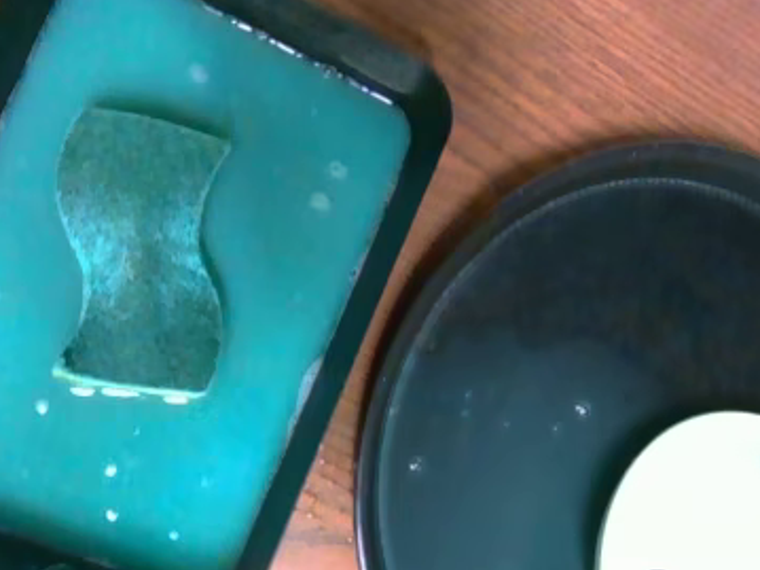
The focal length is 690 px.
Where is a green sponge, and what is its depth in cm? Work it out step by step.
Location: (138, 162)
Edges: (135, 387), (144, 118)
Size in the image = sqrt((144 - 135)^2 + (387 - 118)^2) = 269 px
Actual size: about 11.3 cm
Distance from the camera = focal length * actual size / size in the image = 690 * 11.3 / 269 = 29.0 cm
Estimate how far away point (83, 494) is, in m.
0.312
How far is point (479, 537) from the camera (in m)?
0.361
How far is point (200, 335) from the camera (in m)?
0.298
